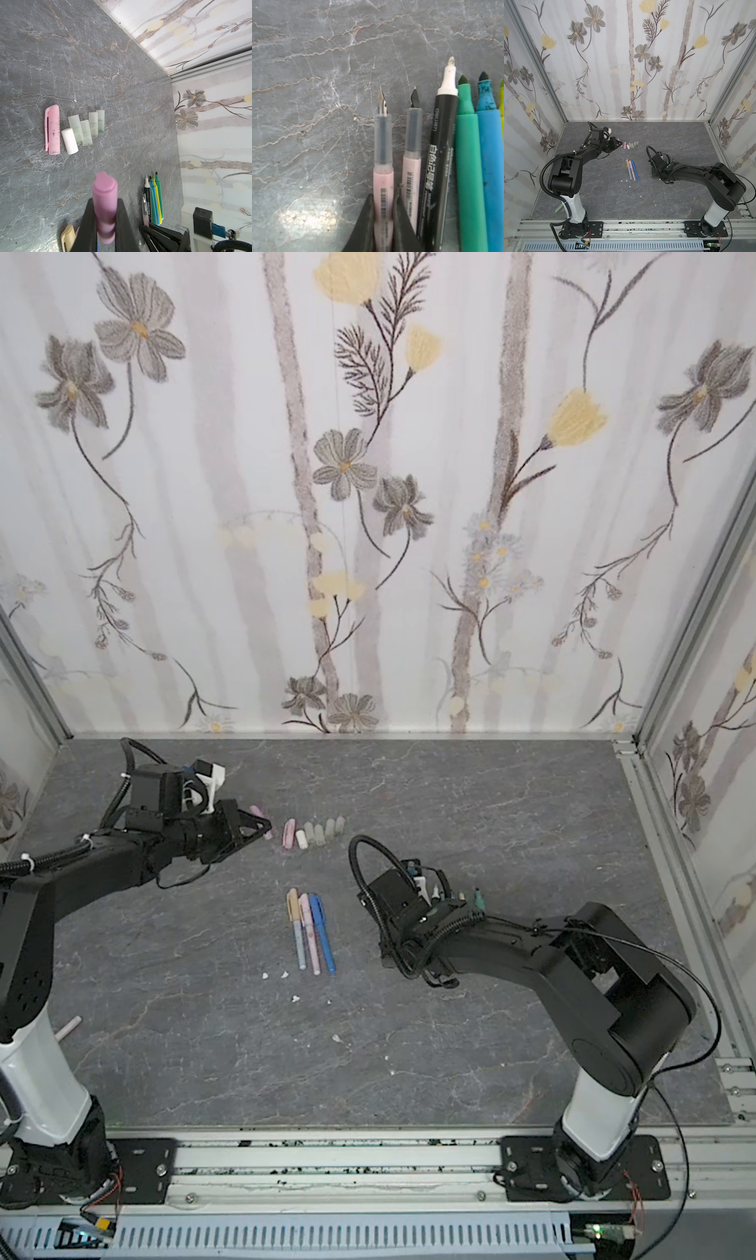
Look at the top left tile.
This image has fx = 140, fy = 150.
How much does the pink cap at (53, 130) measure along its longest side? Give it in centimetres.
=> I'd put the pink cap at (53, 130) at 5.5 cm.
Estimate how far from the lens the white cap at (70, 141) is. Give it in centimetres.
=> Maybe 18.5 cm.
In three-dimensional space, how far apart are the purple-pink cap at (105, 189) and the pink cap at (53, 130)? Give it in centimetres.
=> Looks like 12.4 cm.
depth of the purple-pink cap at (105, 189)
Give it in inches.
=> Looks like 2.6 in.
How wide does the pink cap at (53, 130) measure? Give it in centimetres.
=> Approximately 1.8 cm.
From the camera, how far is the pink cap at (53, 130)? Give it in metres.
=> I'd say 0.170 m.
